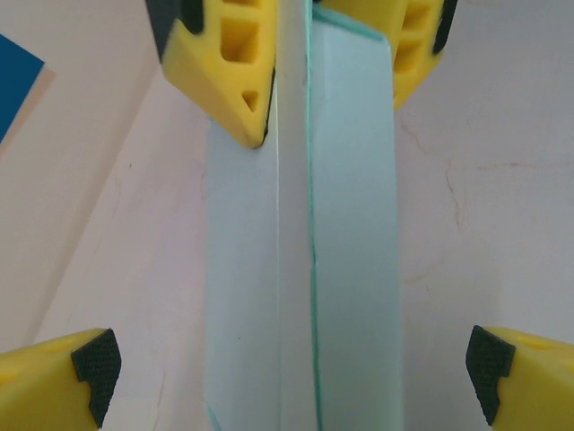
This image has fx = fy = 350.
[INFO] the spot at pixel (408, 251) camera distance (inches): 8.3
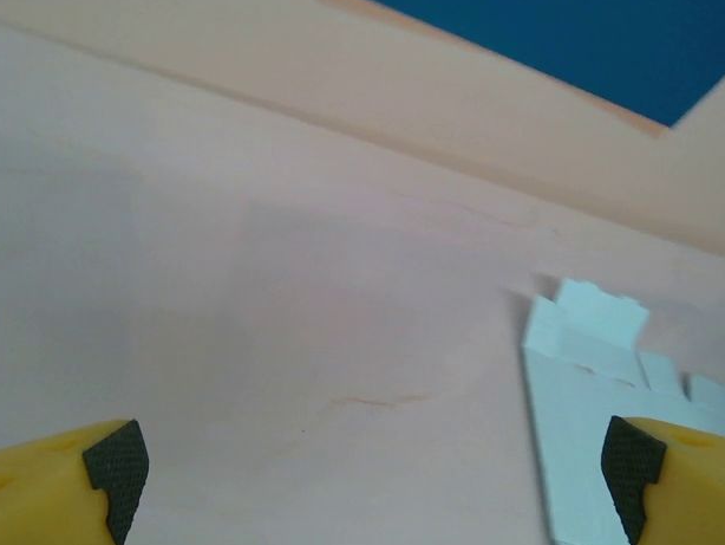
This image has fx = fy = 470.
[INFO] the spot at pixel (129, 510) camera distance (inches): 3.6
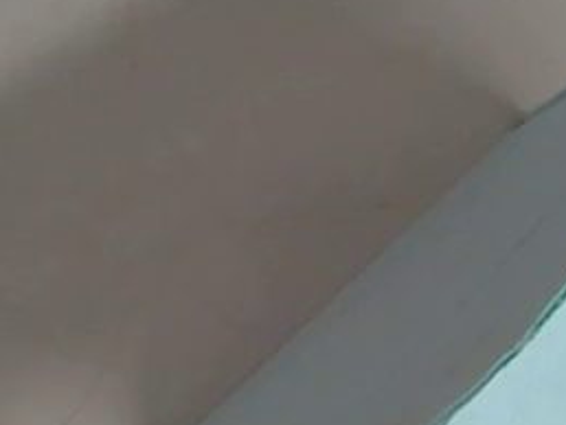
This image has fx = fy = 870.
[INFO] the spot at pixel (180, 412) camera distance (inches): 8.5
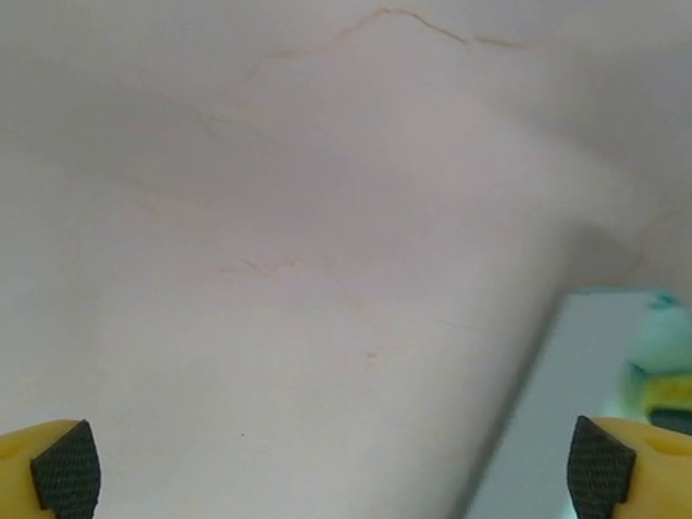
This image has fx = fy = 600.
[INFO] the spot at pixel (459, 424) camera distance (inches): 8.7
